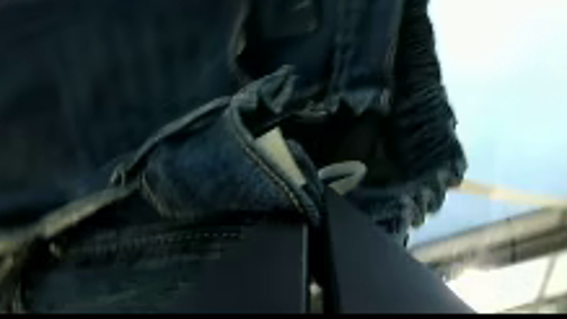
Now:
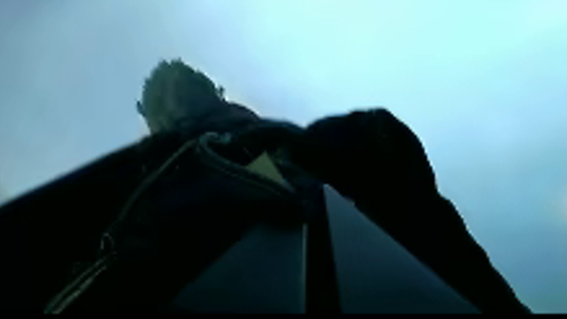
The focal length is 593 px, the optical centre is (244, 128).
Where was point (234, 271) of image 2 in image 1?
on the gripper
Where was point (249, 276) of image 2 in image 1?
on the gripper
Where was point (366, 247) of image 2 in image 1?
on the gripper
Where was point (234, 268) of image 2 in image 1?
on the gripper
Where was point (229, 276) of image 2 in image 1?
on the gripper
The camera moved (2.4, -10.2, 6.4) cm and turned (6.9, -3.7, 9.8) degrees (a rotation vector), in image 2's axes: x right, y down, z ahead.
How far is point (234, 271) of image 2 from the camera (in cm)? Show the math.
Match in image 1: it moves with the camera, so can't triangulate
Estimated depth: about 11.1 cm
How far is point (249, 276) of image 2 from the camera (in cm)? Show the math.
Match in image 1: it moves with the camera, so can't triangulate
Estimated depth: about 11.0 cm
